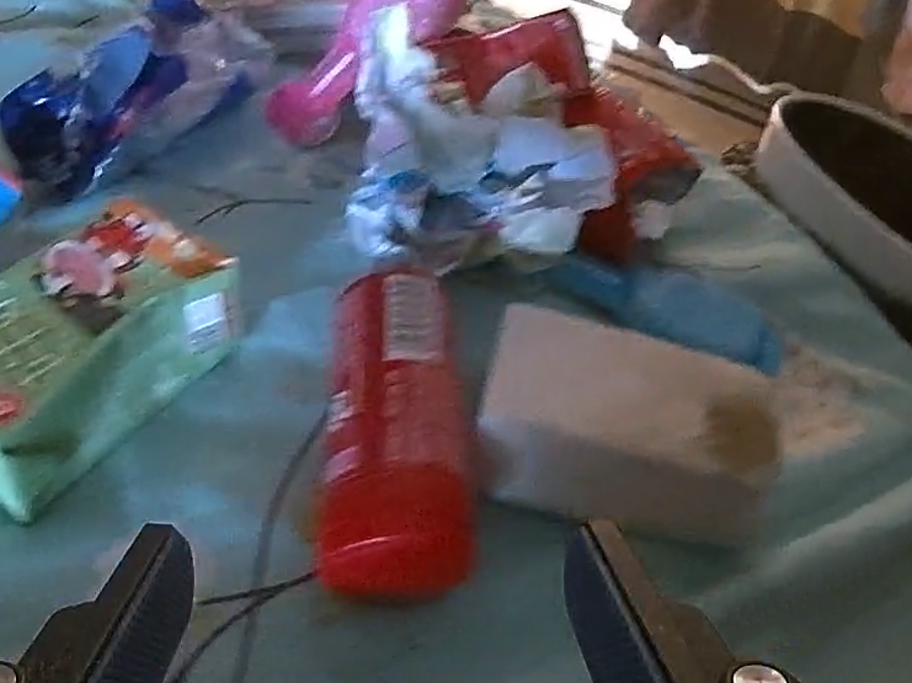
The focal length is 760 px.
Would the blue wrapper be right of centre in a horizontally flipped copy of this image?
yes
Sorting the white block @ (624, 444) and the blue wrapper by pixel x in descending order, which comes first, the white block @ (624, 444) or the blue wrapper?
the white block
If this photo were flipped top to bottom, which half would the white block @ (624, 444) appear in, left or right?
right
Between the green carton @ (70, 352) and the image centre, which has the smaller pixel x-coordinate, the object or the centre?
the object
